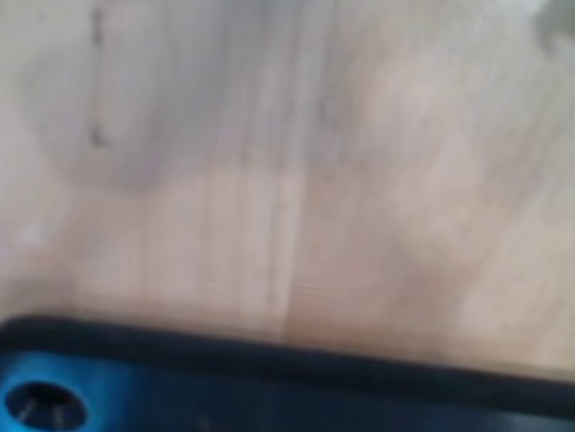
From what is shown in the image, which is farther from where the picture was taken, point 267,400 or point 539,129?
point 267,400

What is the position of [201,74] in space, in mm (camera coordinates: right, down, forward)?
(-9, -15, 107)

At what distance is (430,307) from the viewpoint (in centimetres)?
12.9

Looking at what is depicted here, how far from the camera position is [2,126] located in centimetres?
11.3

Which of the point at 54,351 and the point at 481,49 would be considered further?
the point at 54,351

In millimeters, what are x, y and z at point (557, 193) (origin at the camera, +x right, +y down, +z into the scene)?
(30, -2, 115)

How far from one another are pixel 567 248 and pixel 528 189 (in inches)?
0.41

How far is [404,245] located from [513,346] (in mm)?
23

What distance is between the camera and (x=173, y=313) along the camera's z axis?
5.20 inches

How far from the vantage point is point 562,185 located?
0.376 feet

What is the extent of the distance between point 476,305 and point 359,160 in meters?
0.03

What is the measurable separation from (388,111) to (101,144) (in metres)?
0.03

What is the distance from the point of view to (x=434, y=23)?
0.334 ft

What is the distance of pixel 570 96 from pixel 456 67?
1.2 cm

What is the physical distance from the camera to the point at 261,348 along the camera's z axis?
13.5 centimetres

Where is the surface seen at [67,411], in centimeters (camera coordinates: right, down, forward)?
(-3.2, 2.8, 14.1)

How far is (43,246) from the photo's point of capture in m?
0.13

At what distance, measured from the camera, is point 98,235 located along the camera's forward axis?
12.4cm

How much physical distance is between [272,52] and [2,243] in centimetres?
4.6

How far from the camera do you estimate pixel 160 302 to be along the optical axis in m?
0.13

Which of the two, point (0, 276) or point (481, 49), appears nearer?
point (481, 49)
